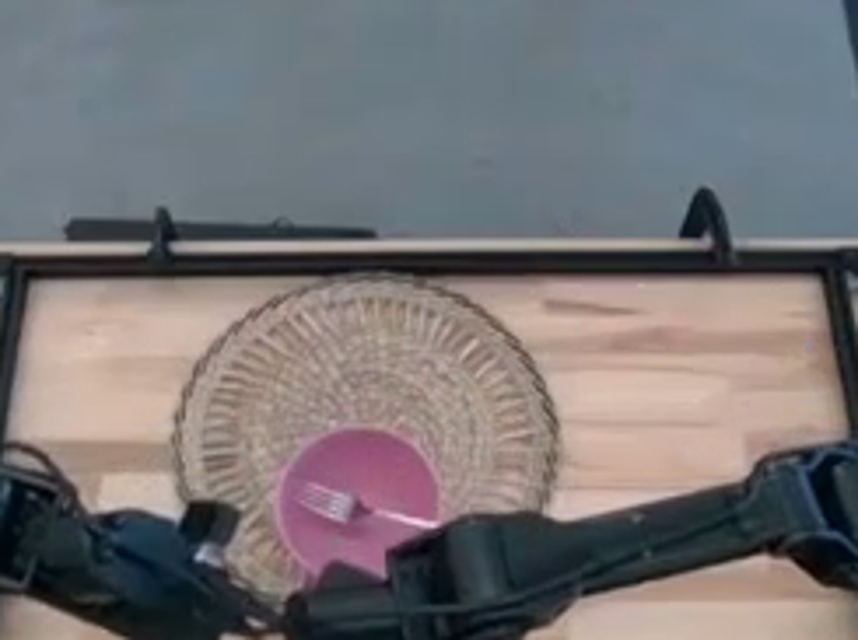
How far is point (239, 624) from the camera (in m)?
0.83
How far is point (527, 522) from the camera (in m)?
0.66
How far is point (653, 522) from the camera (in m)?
0.66
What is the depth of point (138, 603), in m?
0.73
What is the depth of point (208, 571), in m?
0.80
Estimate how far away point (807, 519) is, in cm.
65.2
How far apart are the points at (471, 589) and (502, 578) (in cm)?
1.9
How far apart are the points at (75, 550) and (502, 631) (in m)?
0.26
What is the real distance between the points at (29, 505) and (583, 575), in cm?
33.2
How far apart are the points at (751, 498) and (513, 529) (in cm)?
14.2
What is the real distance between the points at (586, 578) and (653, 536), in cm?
4.7
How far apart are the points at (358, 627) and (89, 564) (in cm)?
16.9
